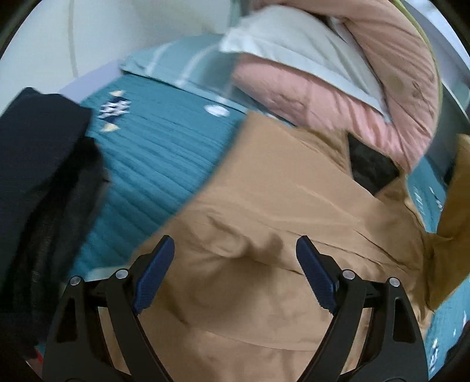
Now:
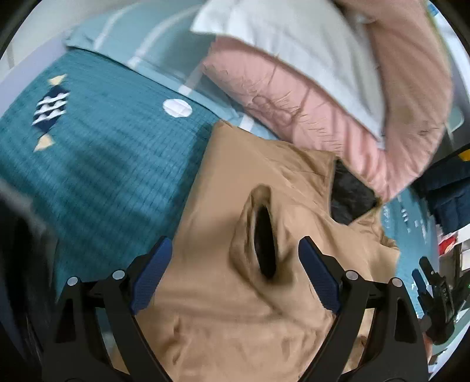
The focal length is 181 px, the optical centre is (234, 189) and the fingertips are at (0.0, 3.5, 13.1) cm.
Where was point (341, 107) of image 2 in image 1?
[338, 90]
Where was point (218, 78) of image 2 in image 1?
[244, 85]
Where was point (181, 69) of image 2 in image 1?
[217, 86]
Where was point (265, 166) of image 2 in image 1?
[286, 143]
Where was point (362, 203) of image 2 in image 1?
[383, 171]
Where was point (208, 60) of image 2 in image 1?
[234, 72]
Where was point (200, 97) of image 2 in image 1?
[233, 104]
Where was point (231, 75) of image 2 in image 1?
[252, 81]
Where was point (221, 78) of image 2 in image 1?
[245, 84]
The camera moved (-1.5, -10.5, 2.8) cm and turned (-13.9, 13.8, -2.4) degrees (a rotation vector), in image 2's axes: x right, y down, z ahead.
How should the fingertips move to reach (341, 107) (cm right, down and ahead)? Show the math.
Same point in image 1: (338, 90)
Lens distortion: too large to triangulate
Depth ≈ 19.6 cm
Right of the camera ≈ 14.5 cm
Down from the camera ≈ -11.1 cm
From the fingertips = (right, down, depth) − fingertips = (14.5, -11.1, 19.6) − (0.0, 3.5, 13.1) = (14.5, -14.6, 6.5) cm
Is that point where the fingertips would close? no
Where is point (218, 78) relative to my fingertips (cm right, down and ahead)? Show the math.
Same point in image 1: (244, 85)
Lens distortion: too large to triangulate
Depth ≈ 20.2 cm
Right of the camera ≈ -2.0 cm
Down from the camera ≈ -14.3 cm
From the fingertips = (right, down, depth) − fingertips = (-2.0, -14.3, 20.2) − (0.0, 3.5, 13.1) = (-2.0, -17.8, 7.1) cm
Is that point where the fingertips would close? no
